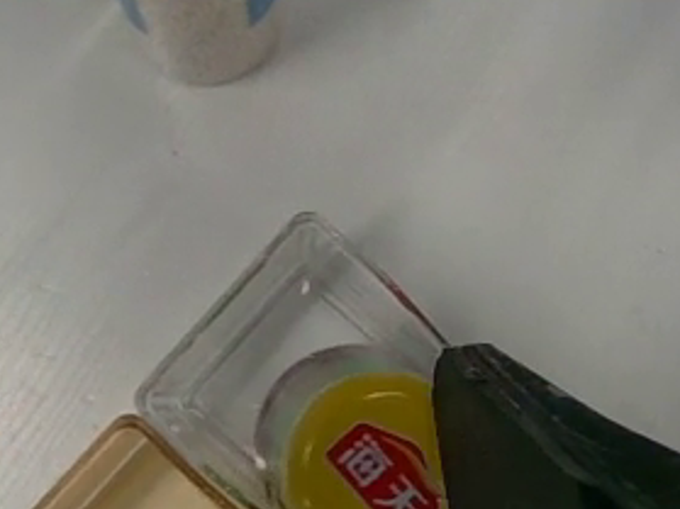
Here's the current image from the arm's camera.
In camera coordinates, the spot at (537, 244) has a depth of 356 mm.
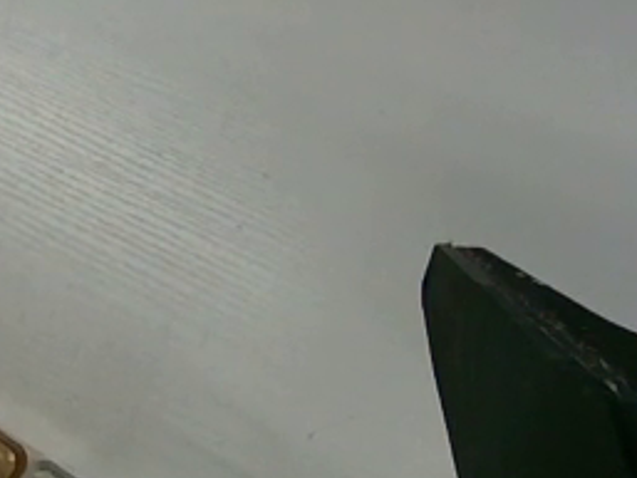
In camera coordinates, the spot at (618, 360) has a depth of 99 mm.
